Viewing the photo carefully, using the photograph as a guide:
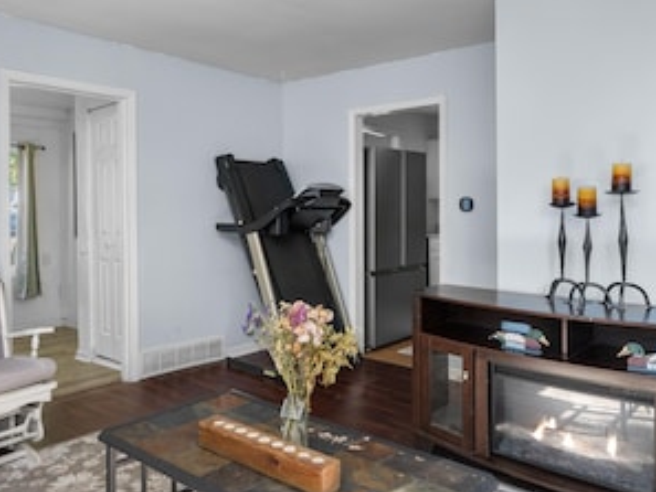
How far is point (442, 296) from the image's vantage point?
9.51 feet

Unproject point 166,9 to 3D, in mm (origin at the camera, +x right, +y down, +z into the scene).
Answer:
(-1005, -1464, 3319)

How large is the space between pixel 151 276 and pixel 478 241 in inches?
99.9

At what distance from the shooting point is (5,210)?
336cm

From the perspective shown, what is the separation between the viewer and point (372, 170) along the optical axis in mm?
5147

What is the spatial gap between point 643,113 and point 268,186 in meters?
3.04

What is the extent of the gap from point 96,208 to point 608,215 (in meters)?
3.74

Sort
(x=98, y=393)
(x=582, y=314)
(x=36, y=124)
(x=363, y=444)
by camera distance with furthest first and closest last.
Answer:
(x=36, y=124), (x=98, y=393), (x=582, y=314), (x=363, y=444)

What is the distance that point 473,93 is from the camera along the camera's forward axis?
4311mm

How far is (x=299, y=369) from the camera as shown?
2.01 m

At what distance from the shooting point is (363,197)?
5.15 meters

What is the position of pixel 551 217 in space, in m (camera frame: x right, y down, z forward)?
(1.16, -0.16, 3.06)

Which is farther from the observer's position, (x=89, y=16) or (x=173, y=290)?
(x=173, y=290)

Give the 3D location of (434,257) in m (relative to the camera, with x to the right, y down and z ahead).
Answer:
(1.09, 0.09, 6.11)

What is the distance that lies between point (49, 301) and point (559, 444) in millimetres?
5396

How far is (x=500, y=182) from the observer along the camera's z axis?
3.22 metres

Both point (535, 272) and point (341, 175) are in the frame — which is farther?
point (341, 175)

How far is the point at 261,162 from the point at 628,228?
315 cm

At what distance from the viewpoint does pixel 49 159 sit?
234 inches

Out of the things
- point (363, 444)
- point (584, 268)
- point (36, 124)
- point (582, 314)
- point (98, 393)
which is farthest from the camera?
point (36, 124)

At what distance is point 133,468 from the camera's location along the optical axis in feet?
8.96

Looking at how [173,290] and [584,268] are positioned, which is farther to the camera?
[173,290]

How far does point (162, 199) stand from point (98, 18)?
1449 millimetres
